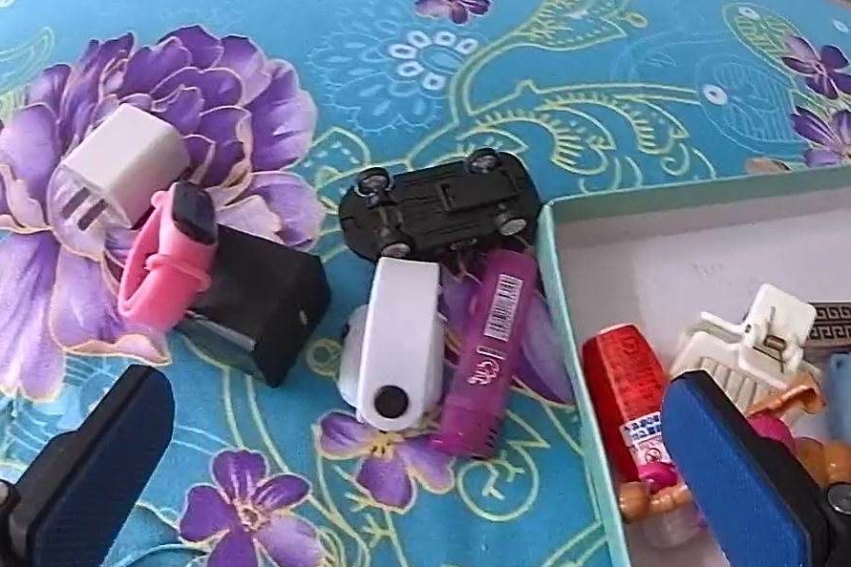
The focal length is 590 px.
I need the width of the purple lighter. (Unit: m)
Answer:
0.020 metres
